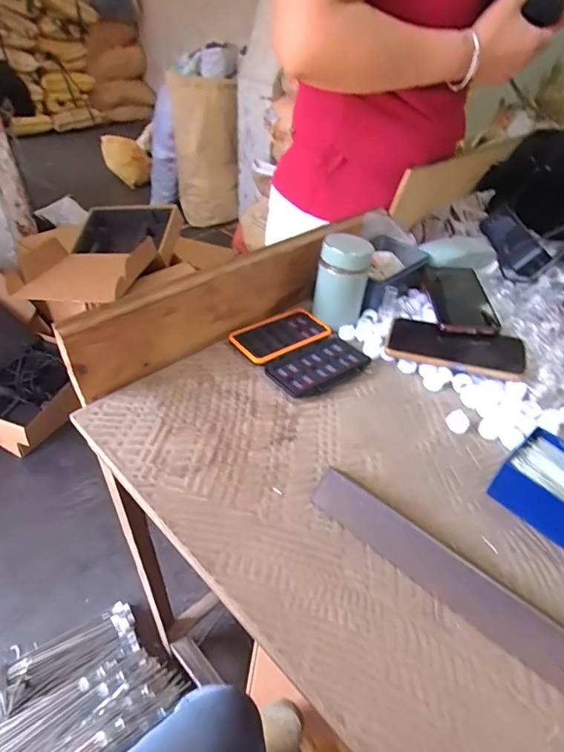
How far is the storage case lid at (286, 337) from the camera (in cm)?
59.3
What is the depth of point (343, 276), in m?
0.566
